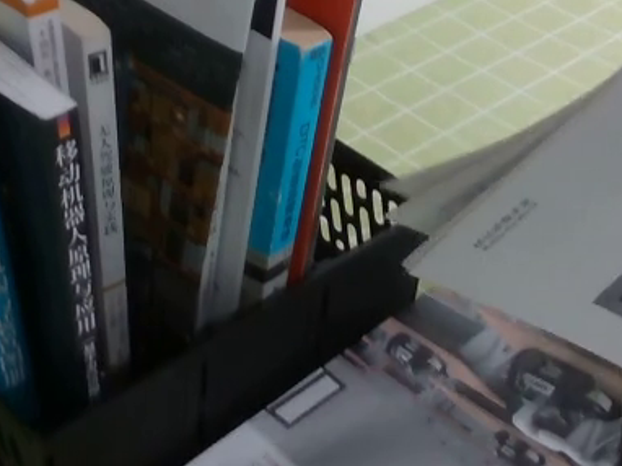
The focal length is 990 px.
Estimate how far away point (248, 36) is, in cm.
37.7
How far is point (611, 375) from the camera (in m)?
0.523
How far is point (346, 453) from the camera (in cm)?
47.1
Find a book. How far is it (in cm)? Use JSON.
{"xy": [305, 51], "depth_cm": 38.6}
